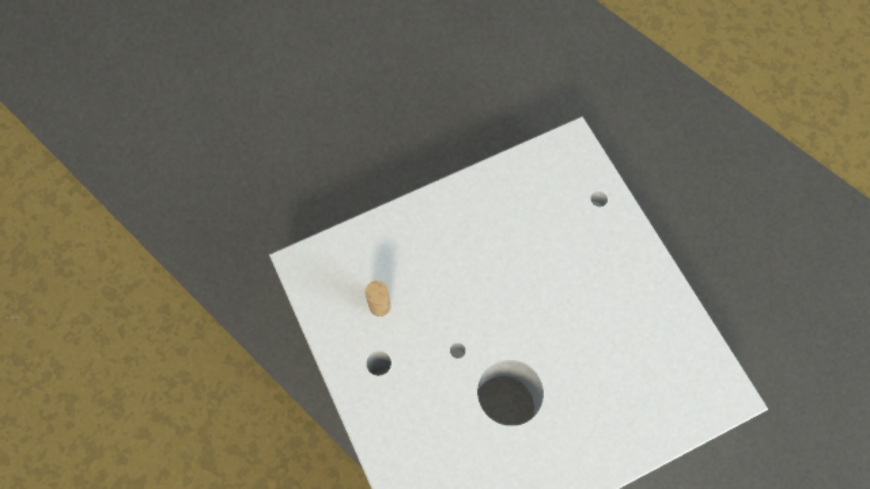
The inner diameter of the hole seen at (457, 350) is 0.5 centimeters.
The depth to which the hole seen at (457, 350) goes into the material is 0.8 centimeters.
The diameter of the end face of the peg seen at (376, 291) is 0.7 centimeters.
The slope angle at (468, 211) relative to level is 0°.
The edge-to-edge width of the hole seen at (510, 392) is 2.1 centimeters.
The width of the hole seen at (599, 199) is 0.6 centimeters.
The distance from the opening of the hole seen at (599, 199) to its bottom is 0.8 centimeters.
